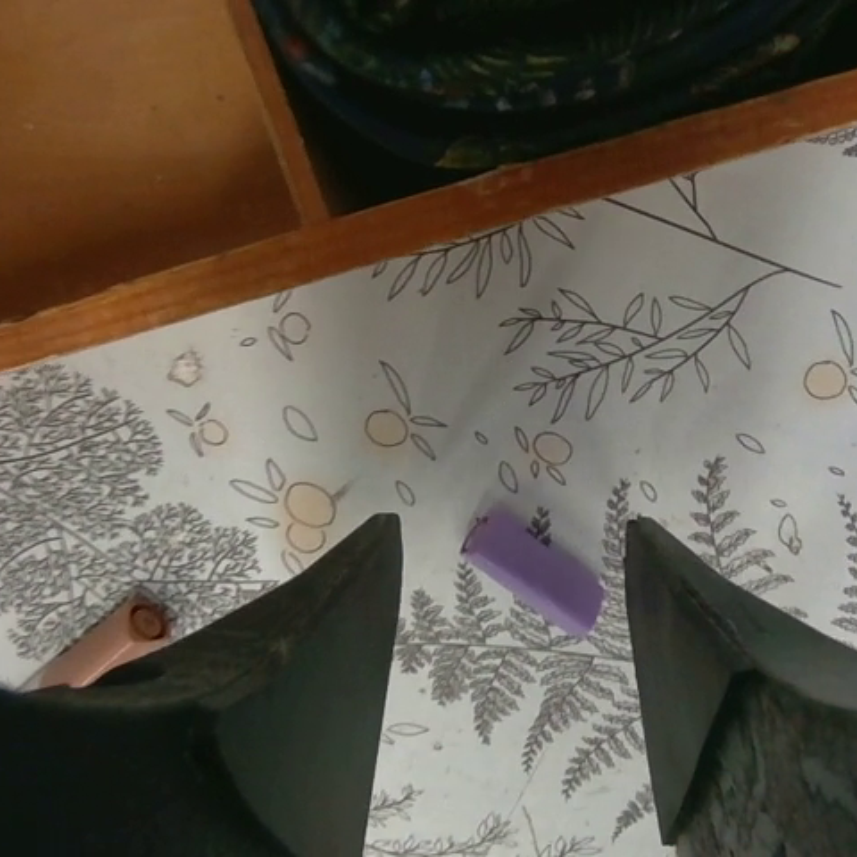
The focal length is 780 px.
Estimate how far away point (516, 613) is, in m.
0.171
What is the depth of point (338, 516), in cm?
16.4
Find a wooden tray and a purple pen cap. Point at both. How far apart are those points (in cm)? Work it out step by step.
Wooden tray: pixel (49, 179), depth ≈ 13.7 cm
Purple pen cap: pixel (532, 566), depth ≈ 16.2 cm
Difference across the image ≈ 11.4 cm
Depth difference = 16.2 - 13.7 = 2.5 cm
Straight-line distance = sqrt(difference across the image^2 + depth difference^2) = sqrt(11.4^2 + 2.5^2) = 11.7 cm
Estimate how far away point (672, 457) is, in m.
0.159
